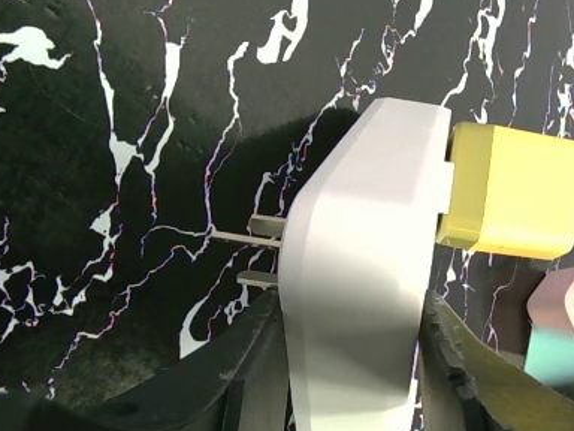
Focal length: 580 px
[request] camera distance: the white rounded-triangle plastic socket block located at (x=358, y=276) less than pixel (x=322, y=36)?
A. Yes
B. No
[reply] A
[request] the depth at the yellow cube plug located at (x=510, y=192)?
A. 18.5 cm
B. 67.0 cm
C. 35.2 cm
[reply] A
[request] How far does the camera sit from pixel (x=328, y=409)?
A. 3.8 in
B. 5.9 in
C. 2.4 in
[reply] B
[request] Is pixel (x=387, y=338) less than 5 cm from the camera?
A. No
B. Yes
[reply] A
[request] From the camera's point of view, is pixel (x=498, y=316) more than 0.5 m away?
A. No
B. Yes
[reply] A
